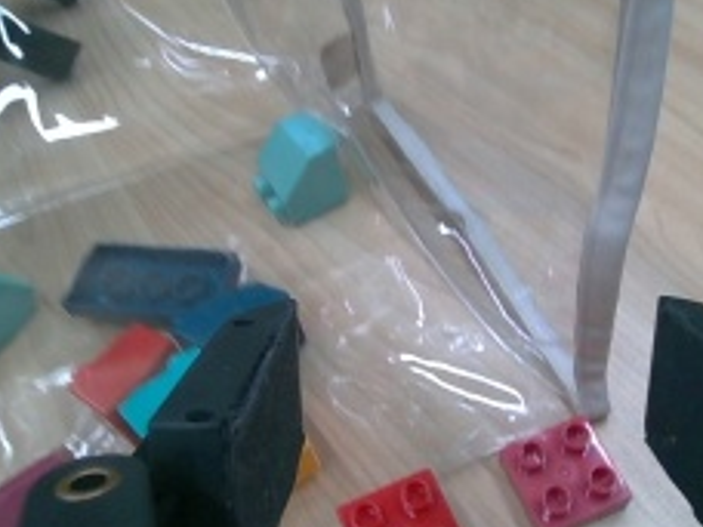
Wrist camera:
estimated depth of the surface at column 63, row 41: 38.9cm
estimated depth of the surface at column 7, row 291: 28.1cm
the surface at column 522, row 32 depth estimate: 37.0cm
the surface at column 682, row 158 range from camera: 29.4cm
